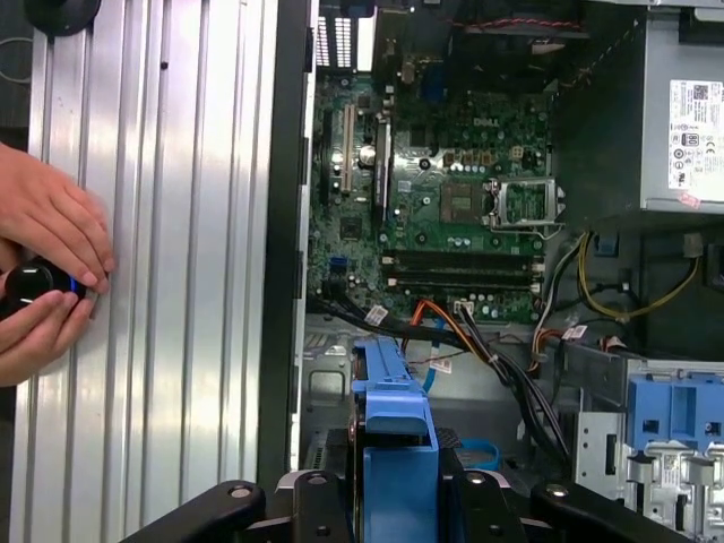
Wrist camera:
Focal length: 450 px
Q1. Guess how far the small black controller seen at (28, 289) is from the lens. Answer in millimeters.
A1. Its depth is about 412 millimeters.

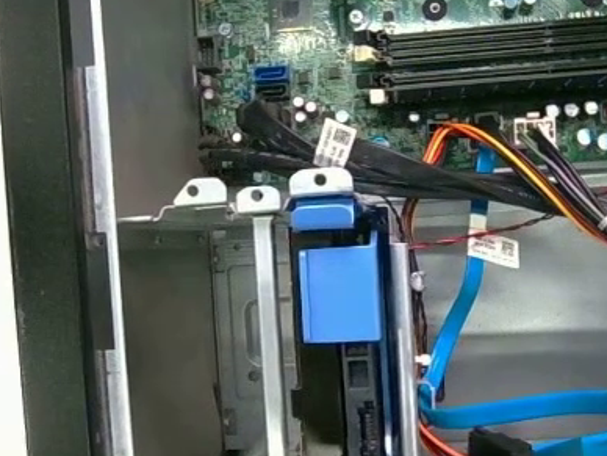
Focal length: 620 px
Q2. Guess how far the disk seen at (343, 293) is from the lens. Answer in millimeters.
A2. Its depth is about 172 millimeters.

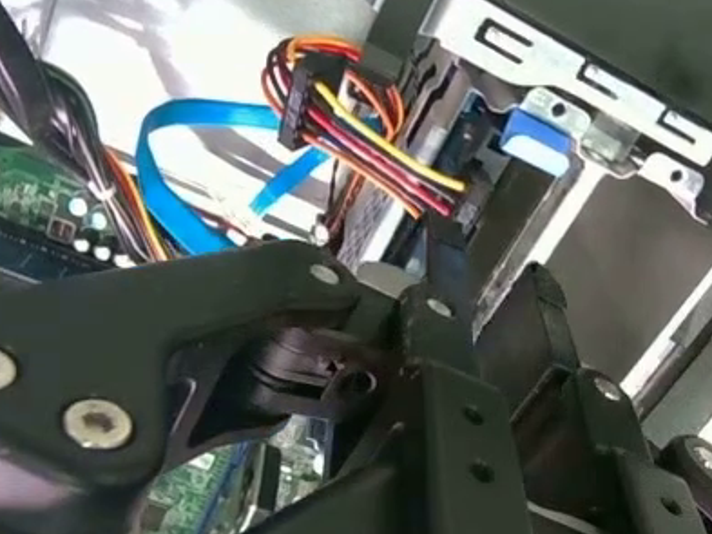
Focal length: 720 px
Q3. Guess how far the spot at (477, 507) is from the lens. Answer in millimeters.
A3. Its depth is about 73 millimeters.

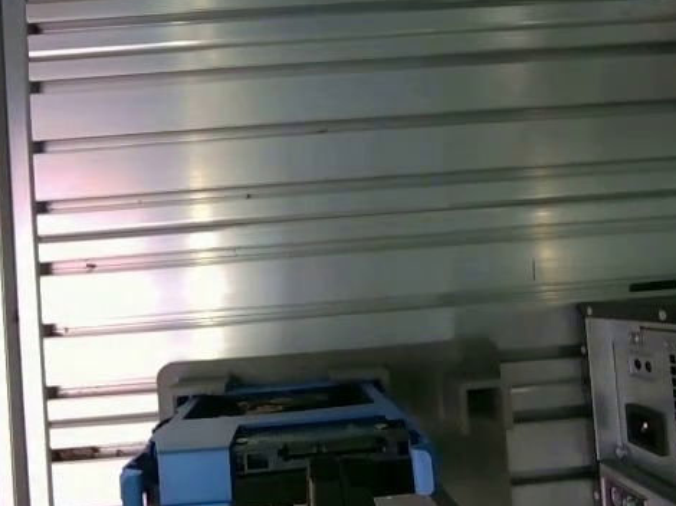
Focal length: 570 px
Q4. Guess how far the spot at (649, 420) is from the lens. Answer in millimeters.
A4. Its depth is about 336 millimeters.

